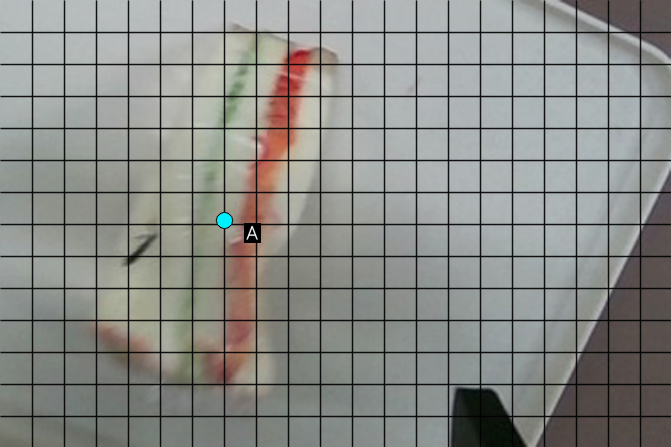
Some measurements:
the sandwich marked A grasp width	0.067 m
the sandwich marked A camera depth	0.351 m
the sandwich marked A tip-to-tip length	0.147 m
